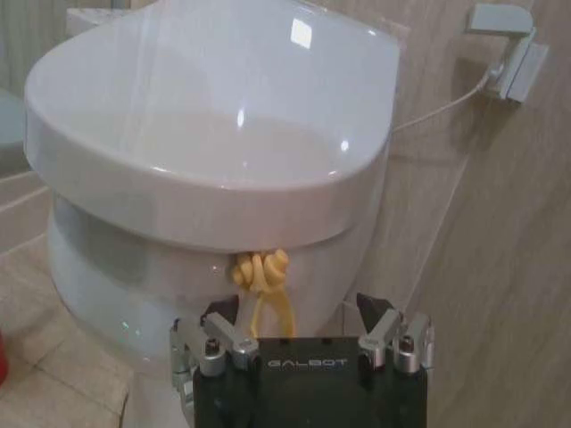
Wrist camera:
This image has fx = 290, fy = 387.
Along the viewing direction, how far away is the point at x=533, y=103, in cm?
61.8

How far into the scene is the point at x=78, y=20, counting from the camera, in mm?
412

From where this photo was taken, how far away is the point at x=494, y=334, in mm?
545

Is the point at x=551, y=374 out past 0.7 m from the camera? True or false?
false

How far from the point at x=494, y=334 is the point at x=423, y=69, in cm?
48.5

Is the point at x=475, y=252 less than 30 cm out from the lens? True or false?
false

